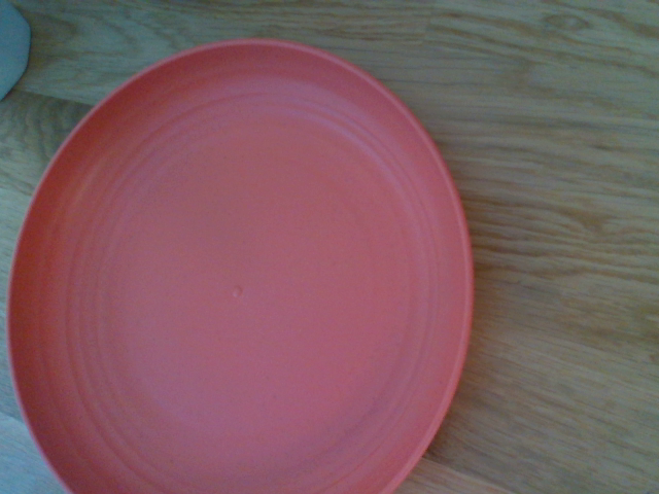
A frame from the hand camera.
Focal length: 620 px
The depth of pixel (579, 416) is 21 centimetres.
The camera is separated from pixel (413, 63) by 25 centimetres.
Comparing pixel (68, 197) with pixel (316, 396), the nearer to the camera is pixel (316, 396).
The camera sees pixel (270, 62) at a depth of 25 centimetres.
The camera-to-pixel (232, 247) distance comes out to 26 centimetres.
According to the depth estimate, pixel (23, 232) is 27 centimetres from the camera.
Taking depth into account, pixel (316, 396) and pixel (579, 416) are 9 centimetres apart.
